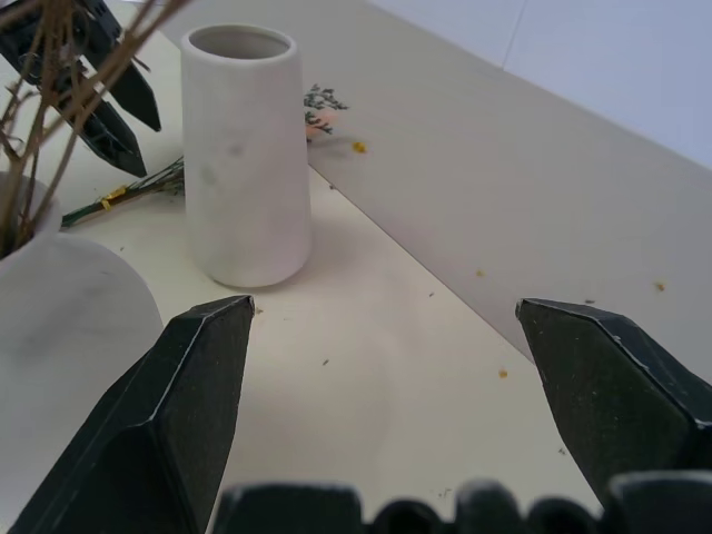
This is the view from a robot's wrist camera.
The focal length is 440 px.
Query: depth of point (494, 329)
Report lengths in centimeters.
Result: 29.8 centimeters
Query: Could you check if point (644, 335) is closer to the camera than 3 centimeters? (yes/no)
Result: no
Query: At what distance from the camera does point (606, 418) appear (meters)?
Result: 0.071 meters
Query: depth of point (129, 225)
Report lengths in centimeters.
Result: 31.3 centimeters
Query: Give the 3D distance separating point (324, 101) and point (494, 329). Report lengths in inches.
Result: 13.3 inches
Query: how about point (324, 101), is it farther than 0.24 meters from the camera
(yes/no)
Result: yes
